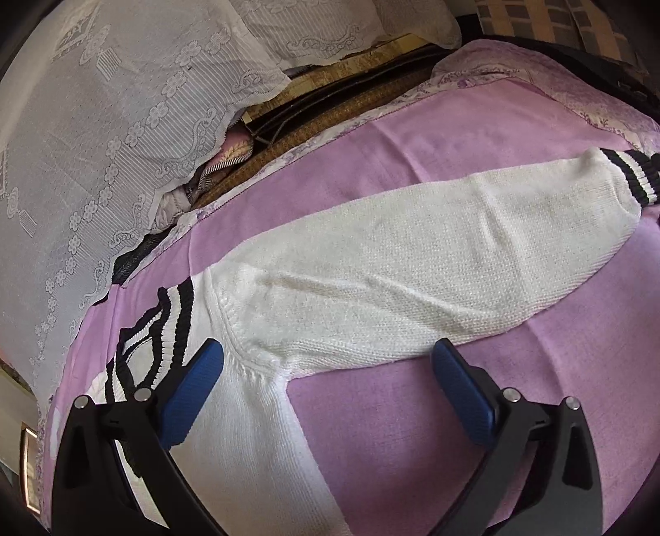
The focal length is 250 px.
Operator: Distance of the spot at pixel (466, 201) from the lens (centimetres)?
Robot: 14.9
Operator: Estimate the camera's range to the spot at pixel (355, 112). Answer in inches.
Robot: 15.8
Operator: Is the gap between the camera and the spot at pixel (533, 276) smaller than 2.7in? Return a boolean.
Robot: false
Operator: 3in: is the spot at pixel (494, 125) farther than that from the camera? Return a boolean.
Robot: true
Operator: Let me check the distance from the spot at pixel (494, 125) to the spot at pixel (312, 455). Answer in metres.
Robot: 0.287
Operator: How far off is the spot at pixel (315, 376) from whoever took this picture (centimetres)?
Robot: 12.9
